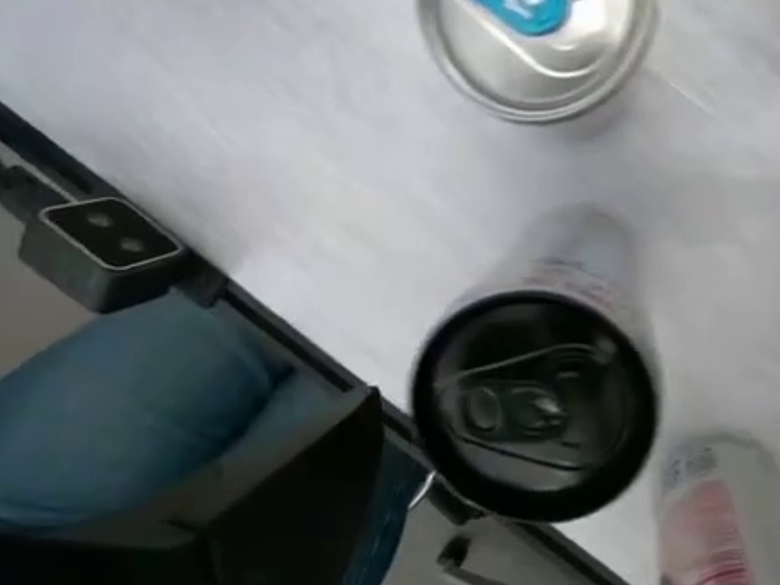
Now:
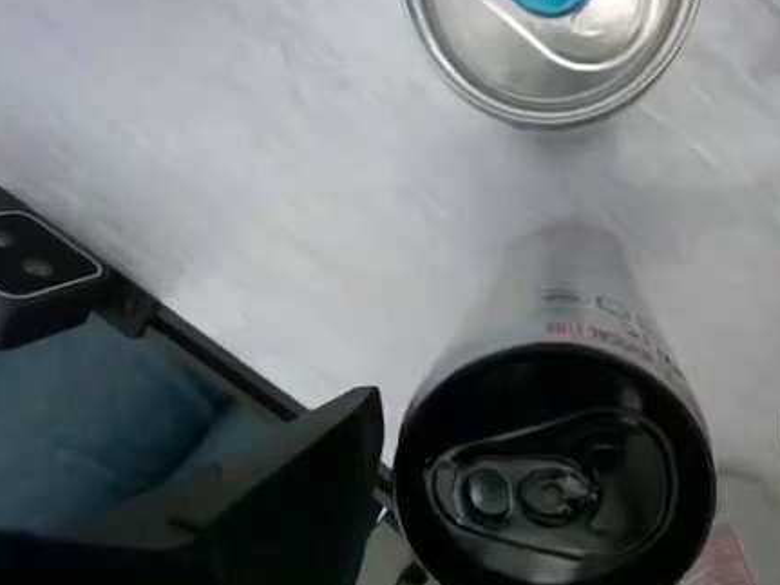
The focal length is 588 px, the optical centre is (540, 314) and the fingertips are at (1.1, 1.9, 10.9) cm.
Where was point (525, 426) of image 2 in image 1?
[511, 357]
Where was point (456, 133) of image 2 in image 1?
[481, 127]
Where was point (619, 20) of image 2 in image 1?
[590, 36]
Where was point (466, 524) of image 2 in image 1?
[466, 436]
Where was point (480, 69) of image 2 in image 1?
[482, 77]
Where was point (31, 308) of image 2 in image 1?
[127, 277]
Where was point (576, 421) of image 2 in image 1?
[549, 353]
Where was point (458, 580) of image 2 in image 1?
[464, 483]
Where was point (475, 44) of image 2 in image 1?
[477, 57]
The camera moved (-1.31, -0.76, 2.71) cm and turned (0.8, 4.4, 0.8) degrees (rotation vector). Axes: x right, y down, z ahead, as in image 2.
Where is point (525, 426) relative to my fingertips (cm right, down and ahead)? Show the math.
Same point in image 1: (511, 357)
Lens distortion: small
With the camera's turn undone = (511, 357) rotated by (-0.8, -4.4, -0.8) degrees = (466, 366)
Parallax in y = 366 − 426 = -60 px
Pixels from centre = 366 − 314 = 52 px
Depth = (focal length × move down − pixels from centre × move ahead) / parallax = (588 × (-0.76) − 52 × 2.71) / (-60) = (-446.88 − 140.92) / (-60) = -587.8 / (-60) = 9.8 cm
Right of the camera = (x − centre x) × depth / focal length = (525 − 540) × 9.8 / 588 = -0.2 cm
Down from the camera = (y − centre y) × depth / focal length = (426 − 314) × 9.8 / 588 = 1.9 cm
Offset = (right, down, depth) − fingertips = (-0.2, 1.9, 9.8) − (1.1, 1.9, 10.9) = (-1.3, 0.0, -1.1) cm
Between the fingers? yes
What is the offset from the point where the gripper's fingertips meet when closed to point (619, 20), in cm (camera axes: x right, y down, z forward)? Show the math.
Same point in image 1: (590, 36)
Lens distortion: small
With the camera's turn undone = (590, 36) rotated by (-0.8, -4.4, -0.8) degrees = (541, 47)
Parallax in x = 541 − 619 = -78 px
Pixels from centre = 541 − 540 = 1 px
Depth = (focal length × move right − pixels from centre × move ahead) / parallax = (588 × (-1.31) − 1 × 2.71) / (-78) = (-770.28 − 2.71) / (-78) = -772.99 / (-78) = 9.9 cm
Right of the camera = (x − centre x) × depth / focal length = (619 − 540) × 9.9 / 588 = 1.3 cm
Down from the camera = (y − centre y) × depth / focal length = (20 − 314) × 9.9 / 588 = -5.0 cm
Offset = (right, down, depth) − fingertips = (1.3, -5.0, 9.9) − (1.1, 1.9, 10.9) = (0.2, -6.9, -1.0) cm
Between the fingers? no
